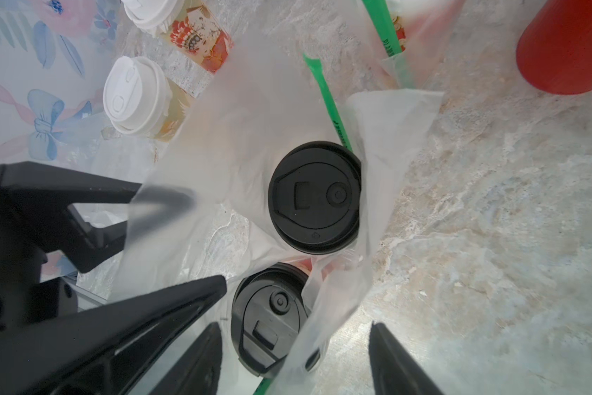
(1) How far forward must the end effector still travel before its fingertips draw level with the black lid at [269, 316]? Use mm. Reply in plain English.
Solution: The black lid at [269, 316] lies ahead of the gripper tips, along the gripper axis, by 72 millimeters.
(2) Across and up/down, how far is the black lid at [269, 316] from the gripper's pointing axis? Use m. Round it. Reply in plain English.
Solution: To center the black lid at [269, 316] on the tool axis, the gripper moves 0.03 meters left and 0.08 meters down.
